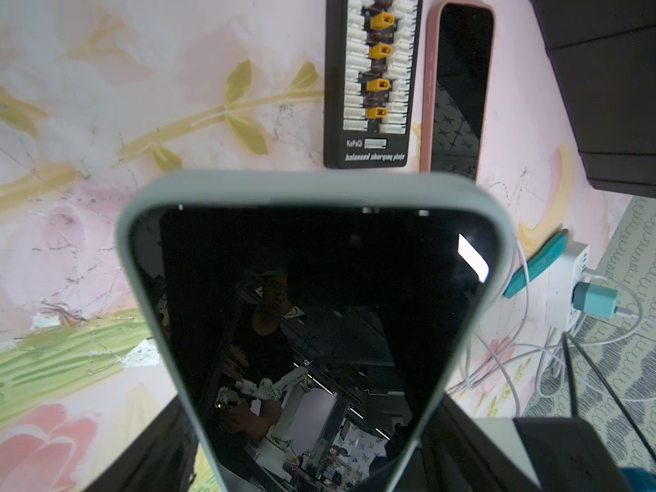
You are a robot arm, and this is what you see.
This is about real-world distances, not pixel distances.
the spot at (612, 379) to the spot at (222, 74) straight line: 33.1 in.
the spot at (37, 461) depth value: 6.1 in.
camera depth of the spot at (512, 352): 19.1 in.
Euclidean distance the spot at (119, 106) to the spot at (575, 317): 27.3 in.
